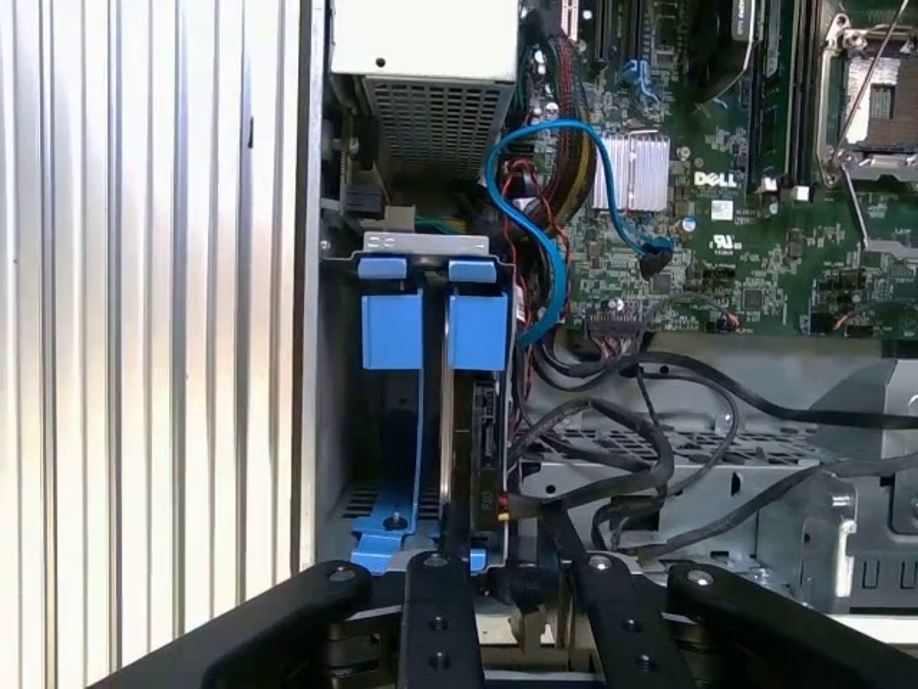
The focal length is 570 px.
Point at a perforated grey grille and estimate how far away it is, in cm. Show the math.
Position in the image: (441, 128)
Edge pixels: (380, 125), (497, 130)
Span in the image = sqrt((497 - 380)^2 + (130 - 125)^2) = 117 px
Physical span ≈ 4.9 cm
Distance from the camera = focal length * physical span / span in the image = 570 * 4.9 / 117 = 23.9 cm
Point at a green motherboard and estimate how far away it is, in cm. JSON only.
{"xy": [782, 257], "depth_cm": 34.7}
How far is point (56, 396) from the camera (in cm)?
34.1
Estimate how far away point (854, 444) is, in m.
0.28
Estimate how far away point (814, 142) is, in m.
0.34
